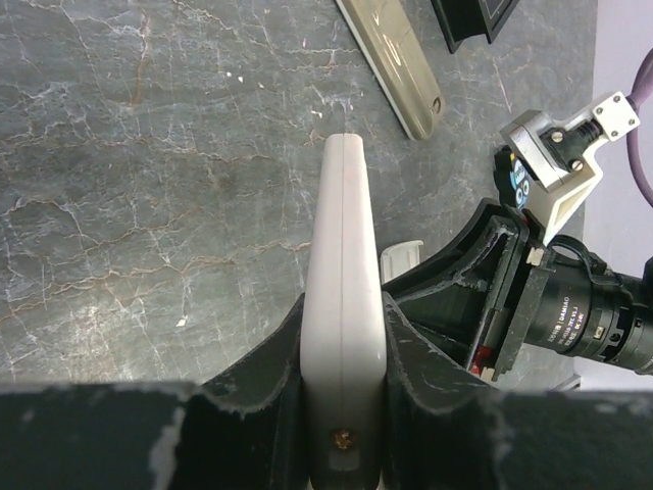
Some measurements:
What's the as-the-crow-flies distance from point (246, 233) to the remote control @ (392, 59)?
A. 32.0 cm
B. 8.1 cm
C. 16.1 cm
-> C. 16.1 cm
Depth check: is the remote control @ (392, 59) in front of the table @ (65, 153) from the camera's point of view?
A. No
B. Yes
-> A. No
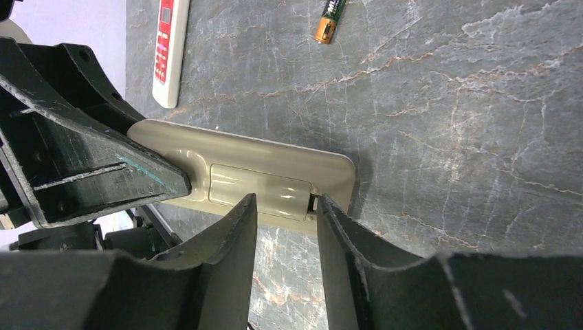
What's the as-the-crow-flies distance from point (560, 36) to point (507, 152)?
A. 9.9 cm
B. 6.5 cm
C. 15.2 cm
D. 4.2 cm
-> D. 4.2 cm
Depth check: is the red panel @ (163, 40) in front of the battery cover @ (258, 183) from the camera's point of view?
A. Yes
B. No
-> B. No
